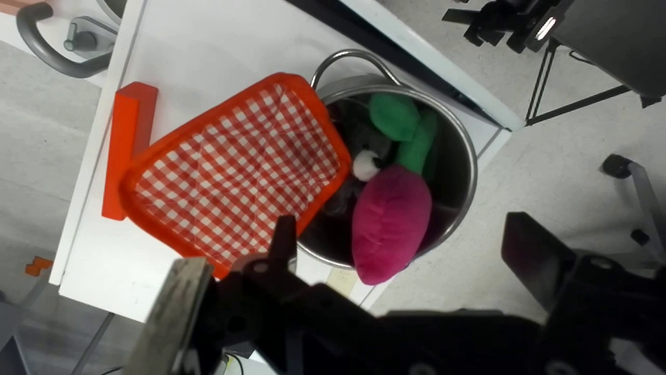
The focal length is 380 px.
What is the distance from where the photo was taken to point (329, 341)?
0.267 feet

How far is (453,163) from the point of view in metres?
0.239

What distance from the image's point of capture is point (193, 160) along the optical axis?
181 mm

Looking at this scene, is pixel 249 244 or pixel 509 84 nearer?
pixel 249 244

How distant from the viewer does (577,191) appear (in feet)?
4.113

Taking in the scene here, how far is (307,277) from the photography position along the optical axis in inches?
12.24

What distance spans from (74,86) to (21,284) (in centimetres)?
83.3

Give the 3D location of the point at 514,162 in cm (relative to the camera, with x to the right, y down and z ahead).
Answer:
(57.4, -7.7, 120.1)

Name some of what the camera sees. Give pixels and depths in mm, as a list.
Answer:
- red-and-white checked tray (245, 166): 197 mm
- toy (391, 224): 215 mm

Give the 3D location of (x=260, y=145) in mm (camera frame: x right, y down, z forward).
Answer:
(-37, -22, 194)

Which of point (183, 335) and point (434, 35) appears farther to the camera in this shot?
point (434, 35)

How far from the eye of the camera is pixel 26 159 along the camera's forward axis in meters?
1.182

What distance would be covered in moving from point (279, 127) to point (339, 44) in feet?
0.289

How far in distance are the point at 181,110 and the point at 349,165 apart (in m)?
0.122

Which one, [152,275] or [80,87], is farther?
[80,87]

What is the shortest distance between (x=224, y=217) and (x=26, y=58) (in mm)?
1211

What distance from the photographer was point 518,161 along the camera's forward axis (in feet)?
3.936

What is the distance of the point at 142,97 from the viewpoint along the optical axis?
232 millimetres
